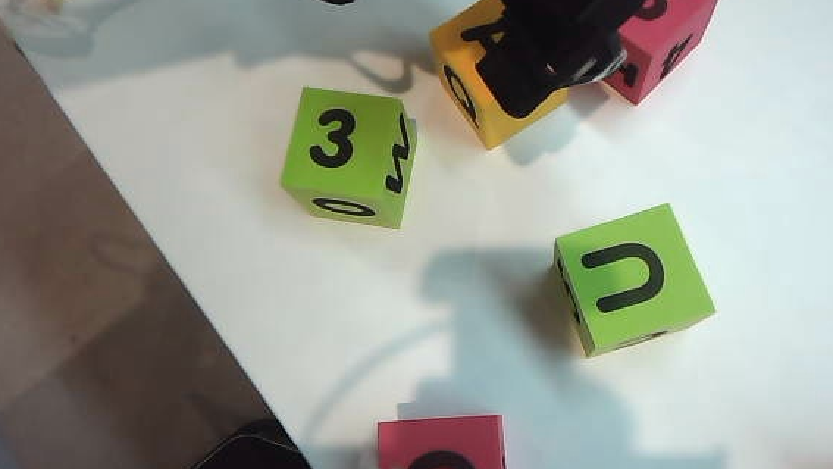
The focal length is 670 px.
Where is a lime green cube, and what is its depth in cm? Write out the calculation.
Position in the image: (633, 283)
Endpoints: (570, 299), (692, 258)
Apparent span = sqrt((692 - 570)**2 + (299 - 258)**2) = 129 px
Actual span ~ 5.4 cm
Depth = focal length * actual span / apparent span = 670 * 5.4 / 129 = 28.0 cm
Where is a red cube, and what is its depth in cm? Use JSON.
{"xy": [660, 36], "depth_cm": 31.0}
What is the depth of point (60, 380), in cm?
115.7
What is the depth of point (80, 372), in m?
1.156
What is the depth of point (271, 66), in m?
0.390
